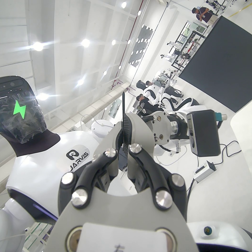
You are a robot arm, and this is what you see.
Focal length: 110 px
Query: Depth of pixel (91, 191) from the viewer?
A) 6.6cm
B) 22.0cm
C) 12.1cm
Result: A)
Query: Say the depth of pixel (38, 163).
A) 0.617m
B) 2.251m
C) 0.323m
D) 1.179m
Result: C)
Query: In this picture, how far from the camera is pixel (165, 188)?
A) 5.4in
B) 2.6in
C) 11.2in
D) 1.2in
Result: B)
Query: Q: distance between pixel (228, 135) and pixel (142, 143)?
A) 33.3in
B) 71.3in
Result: B)
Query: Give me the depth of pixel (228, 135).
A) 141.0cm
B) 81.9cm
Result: A)
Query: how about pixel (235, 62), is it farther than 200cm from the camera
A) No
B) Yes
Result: A)
